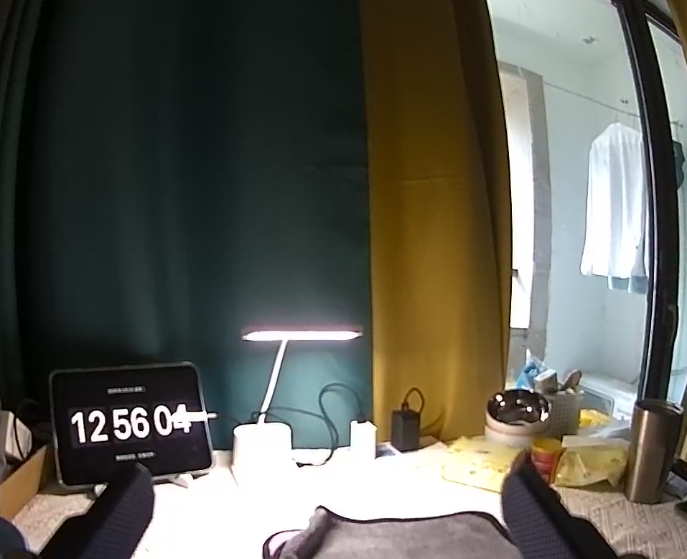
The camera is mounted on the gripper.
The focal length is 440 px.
> In terms of distance to the camera, which is greater: the surface at column 539, row 391 or the surface at column 532, row 257?
surface at column 532, row 257
> depth from camera for the surface at column 576, row 34
Use feet. Leave out the unit.
7.8
> Is the surface at column 617, row 399 farther from the camera than the surface at column 258, row 72, or is it the other way around?
surface at column 617, row 399
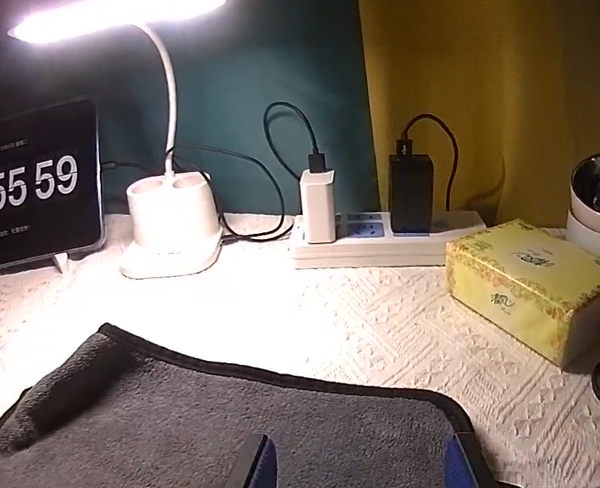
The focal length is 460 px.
> In terms of distance to the camera, which is greater: the surface at column 139, row 253 or the surface at column 420, row 303?
surface at column 139, row 253
> depth from camera for the surface at column 299, row 352
Use feet. Leave out the unit.
1.1
